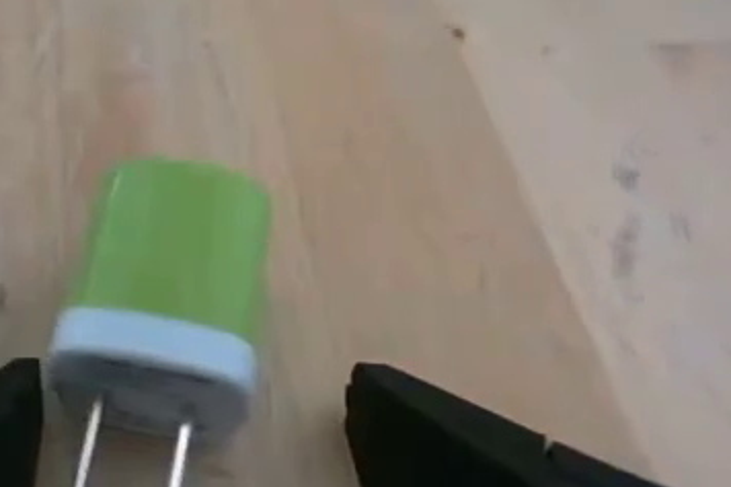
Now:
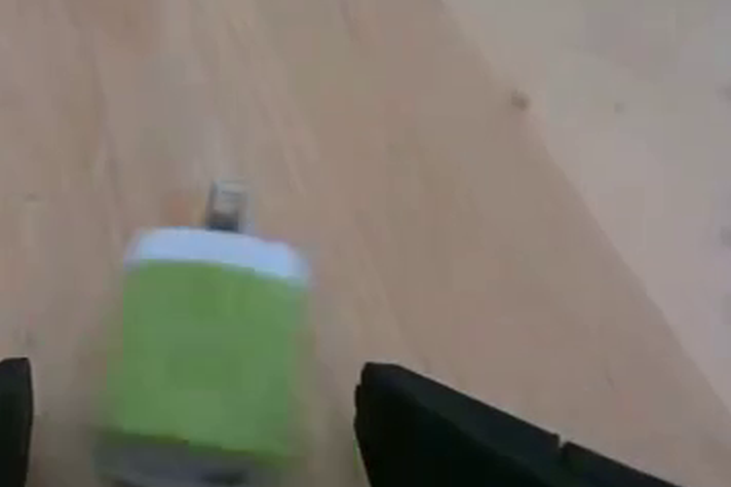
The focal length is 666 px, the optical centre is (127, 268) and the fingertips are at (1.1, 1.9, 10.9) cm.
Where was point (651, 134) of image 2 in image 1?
[573, 77]
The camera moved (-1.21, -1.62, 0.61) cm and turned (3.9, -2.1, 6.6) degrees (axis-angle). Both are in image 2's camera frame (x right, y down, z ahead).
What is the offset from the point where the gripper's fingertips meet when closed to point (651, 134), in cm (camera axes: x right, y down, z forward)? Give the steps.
Same point in image 1: (573, 77)
Lens distortion: small
With the camera's turn undone = (573, 77) rotated by (-3.9, 2.1, -6.6) degrees = (577, 70)
Disparity in x = 577 - 651 = -74 px
Pixels from centre = 577 - 127 = 450 px
Depth = (focal length × move right - pixels from centre × move ahead) / disparity = (666 × (-1.21) - 450 × 0.61) / (-74) = (-805.86 - 274.5) / (-74) = -1080.36 / (-74) = 14.6 cm
Right of the camera ≈ 11.7 cm
Down from the camera ≈ -3.0 cm
From the fingertips = (right, down, depth) - fingertips = (11.7, -3.0, 14.6) - (1.1, 1.9, 10.9) = (10.6, -4.9, 3.7) cm
Between the fingers? no
